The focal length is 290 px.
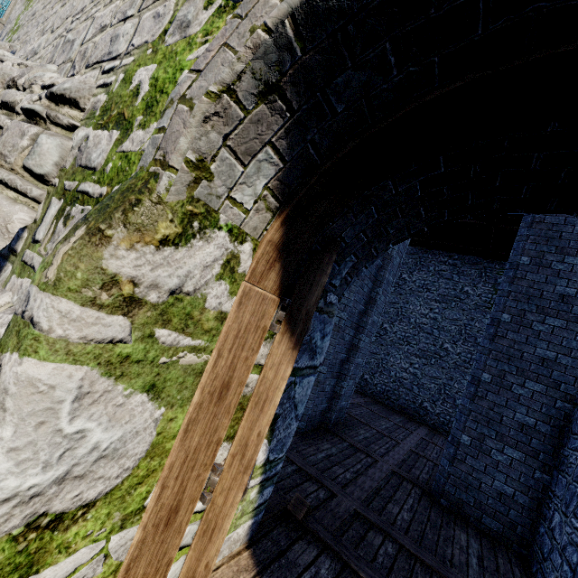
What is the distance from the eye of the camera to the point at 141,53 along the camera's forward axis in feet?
6.75

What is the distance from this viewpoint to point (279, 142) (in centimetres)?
145

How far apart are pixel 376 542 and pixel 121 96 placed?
19.9 ft

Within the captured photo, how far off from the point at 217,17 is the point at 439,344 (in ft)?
59.0

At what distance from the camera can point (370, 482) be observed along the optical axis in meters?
6.07

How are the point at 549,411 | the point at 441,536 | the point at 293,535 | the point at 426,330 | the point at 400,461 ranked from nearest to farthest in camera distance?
the point at 293,535
the point at 441,536
the point at 549,411
the point at 400,461
the point at 426,330

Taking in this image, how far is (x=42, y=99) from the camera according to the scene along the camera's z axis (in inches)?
98.1

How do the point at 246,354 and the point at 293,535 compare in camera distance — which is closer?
the point at 246,354

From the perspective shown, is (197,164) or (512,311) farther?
(512,311)

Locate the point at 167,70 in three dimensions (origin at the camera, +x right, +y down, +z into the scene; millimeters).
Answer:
(-729, -1309, 1734)

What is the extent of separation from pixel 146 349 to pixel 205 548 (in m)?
1.57

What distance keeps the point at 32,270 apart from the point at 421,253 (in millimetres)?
19520

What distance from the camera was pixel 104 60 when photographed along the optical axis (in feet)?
8.14

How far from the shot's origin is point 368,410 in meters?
13.3

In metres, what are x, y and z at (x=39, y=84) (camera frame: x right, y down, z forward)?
(-2.58, -2.11, 2.99)

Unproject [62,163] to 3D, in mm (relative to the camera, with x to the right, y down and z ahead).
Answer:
(-1760, -973, 2248)

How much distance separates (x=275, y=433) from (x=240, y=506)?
62cm

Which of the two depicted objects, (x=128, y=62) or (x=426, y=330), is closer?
(x=128, y=62)

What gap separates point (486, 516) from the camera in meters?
6.10

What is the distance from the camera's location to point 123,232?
1158 millimetres

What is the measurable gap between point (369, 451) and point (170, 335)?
8.27 metres

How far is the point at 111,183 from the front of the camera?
168 centimetres

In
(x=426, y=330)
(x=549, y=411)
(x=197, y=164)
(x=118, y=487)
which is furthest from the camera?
(x=426, y=330)
